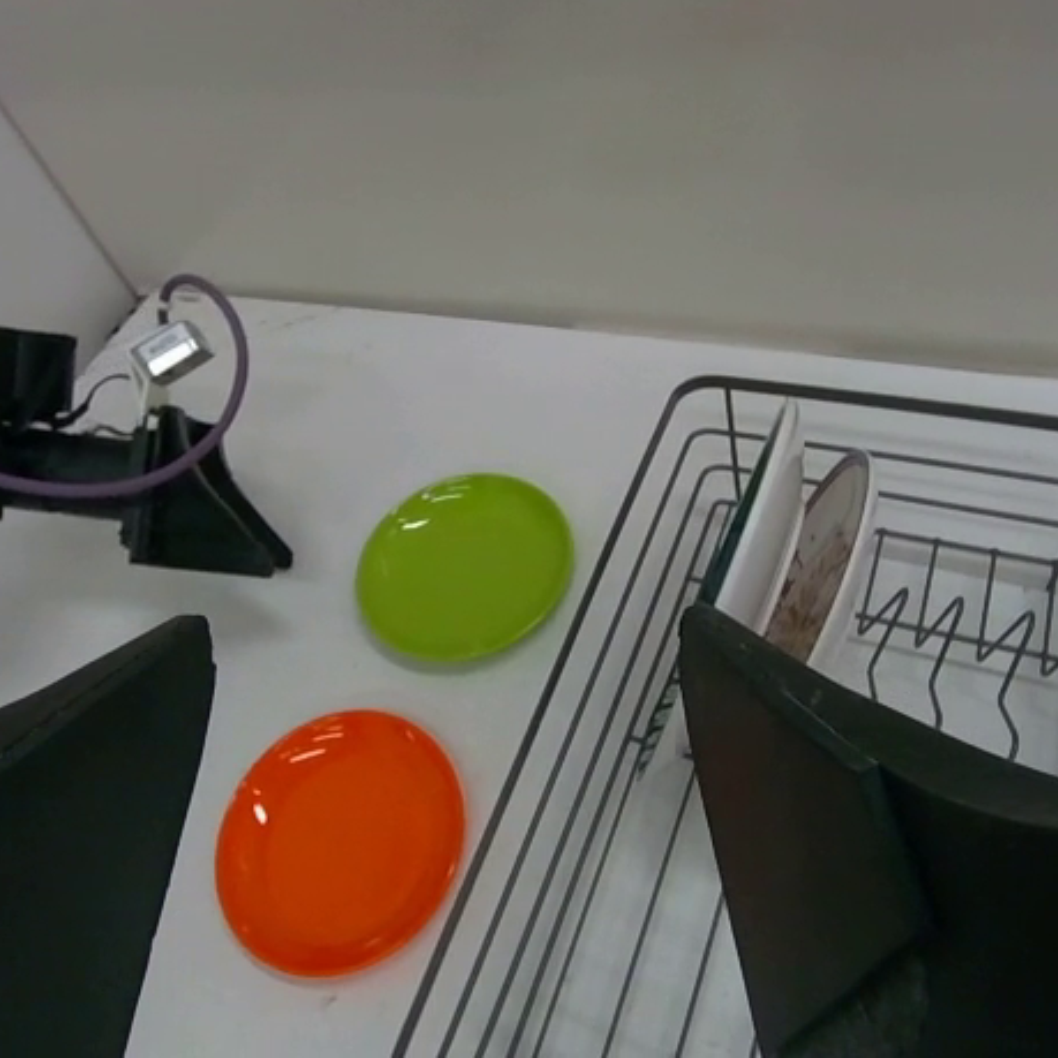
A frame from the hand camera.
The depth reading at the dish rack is 50.3 centimeters.
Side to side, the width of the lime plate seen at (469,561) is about 15.0 centimeters.
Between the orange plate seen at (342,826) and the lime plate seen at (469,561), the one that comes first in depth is the orange plate.
